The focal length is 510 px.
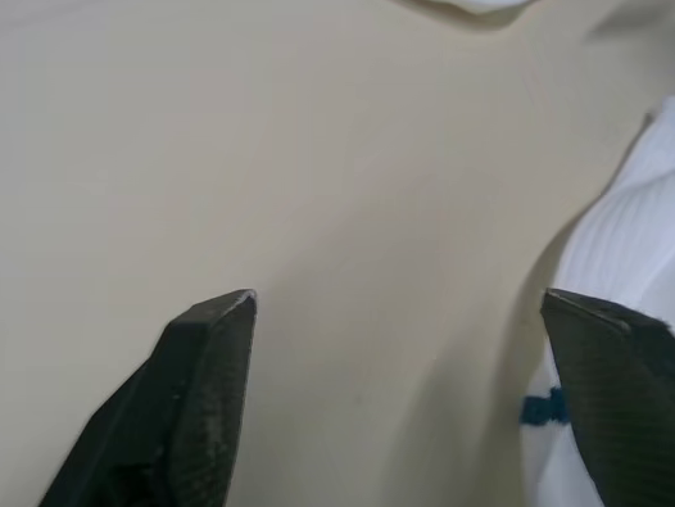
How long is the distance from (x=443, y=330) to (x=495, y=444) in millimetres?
33

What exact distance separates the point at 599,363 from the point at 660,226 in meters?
0.121

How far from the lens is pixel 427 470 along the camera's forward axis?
0.395 ft

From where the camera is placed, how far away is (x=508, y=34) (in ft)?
0.814

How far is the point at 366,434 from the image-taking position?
0.122 metres

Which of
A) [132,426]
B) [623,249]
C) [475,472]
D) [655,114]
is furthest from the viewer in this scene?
[655,114]

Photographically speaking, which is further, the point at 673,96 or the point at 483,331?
the point at 673,96

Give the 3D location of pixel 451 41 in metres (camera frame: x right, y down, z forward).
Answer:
(0.053, -0.100, 0.236)

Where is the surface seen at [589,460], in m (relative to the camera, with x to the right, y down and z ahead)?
(0.039, 0.032, 0.077)

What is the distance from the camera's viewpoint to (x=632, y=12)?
28.2 cm

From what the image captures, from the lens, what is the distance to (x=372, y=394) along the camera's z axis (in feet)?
0.424

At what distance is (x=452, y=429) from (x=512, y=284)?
0.173ft

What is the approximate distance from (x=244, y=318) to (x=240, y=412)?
0.016 meters

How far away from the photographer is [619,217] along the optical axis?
0.173m

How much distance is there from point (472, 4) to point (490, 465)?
21.3 cm

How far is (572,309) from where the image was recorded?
0.279ft

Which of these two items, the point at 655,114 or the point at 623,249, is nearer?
the point at 623,249

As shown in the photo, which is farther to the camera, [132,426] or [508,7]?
[508,7]

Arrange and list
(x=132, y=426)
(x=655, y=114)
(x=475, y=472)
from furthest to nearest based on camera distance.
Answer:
1. (x=655, y=114)
2. (x=475, y=472)
3. (x=132, y=426)

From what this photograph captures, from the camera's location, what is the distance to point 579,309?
0.272 feet

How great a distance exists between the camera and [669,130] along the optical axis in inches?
8.35

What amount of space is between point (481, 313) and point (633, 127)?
5.17 inches

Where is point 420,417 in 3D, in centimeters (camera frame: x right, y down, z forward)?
(2.1, 4.2, 12.8)
